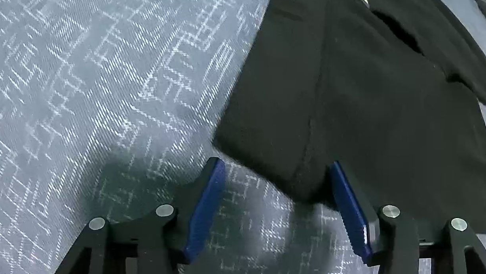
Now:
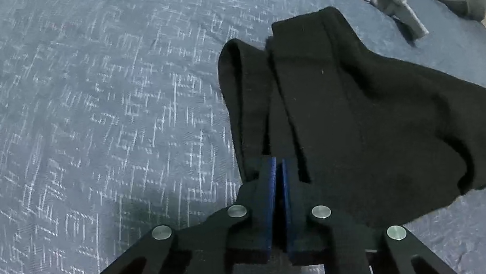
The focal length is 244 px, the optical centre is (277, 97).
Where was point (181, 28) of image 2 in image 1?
out of view
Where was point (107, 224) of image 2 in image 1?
out of view
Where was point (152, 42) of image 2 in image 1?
out of view
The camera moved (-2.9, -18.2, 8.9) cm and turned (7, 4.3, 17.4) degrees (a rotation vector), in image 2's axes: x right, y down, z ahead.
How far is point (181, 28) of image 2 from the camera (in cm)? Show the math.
In image 1: out of view, so can't triangulate
Depth ≈ 20.6 cm
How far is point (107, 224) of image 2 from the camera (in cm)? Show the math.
In image 1: out of view, so can't triangulate
Depth ≈ 9.8 cm
